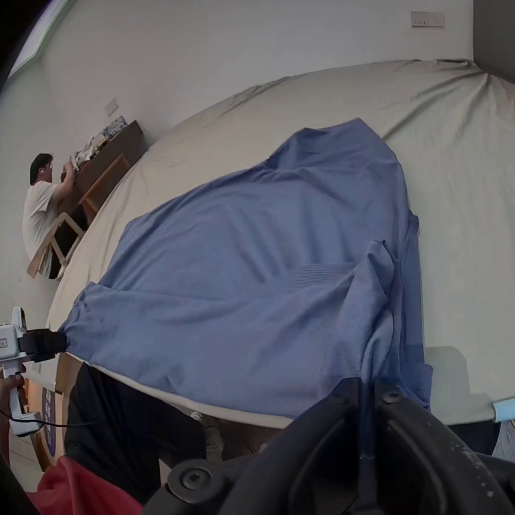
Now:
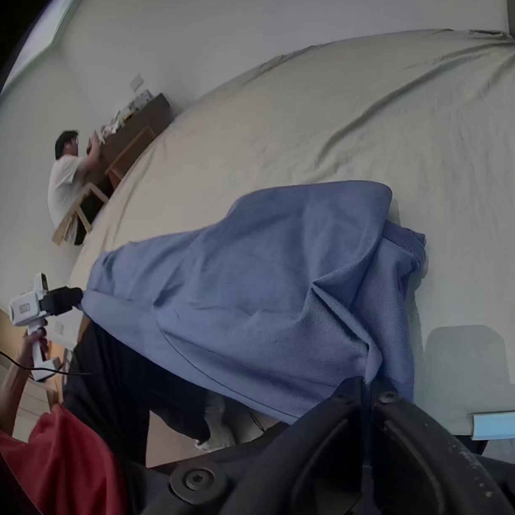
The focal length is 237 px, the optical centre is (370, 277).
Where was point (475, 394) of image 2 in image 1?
[491, 388]
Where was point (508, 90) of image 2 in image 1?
[480, 128]
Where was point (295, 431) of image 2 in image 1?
on the gripper
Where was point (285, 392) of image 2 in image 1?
hidden
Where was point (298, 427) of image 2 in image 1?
on the gripper
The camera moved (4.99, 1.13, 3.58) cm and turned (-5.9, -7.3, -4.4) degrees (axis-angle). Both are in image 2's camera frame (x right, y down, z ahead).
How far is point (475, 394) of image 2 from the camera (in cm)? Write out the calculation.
Same point in image 1: (491, 388)
Lens distortion: too large to triangulate
Estimated depth: about 12.8 cm
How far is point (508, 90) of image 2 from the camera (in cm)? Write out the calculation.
Same point in image 1: (480, 128)
Lens distortion: too large to triangulate
Estimated depth: about 28.6 cm
